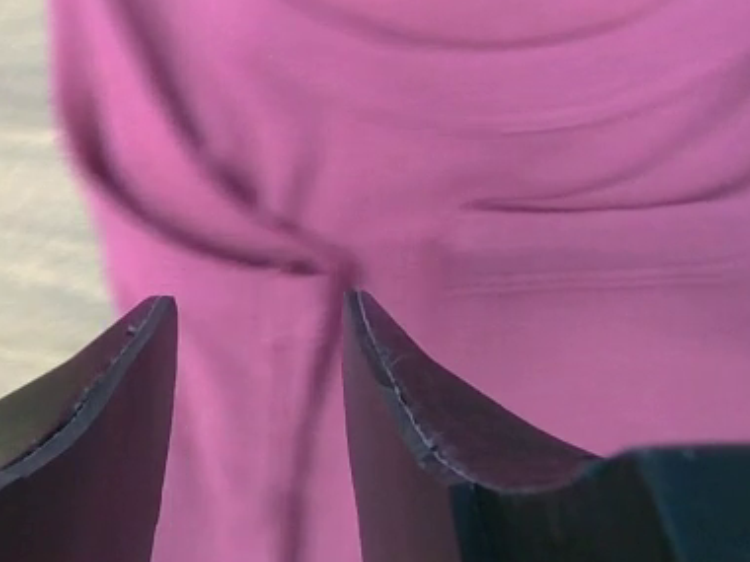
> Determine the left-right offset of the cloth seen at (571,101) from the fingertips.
right: 7 cm
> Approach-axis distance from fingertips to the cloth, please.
about 6 cm
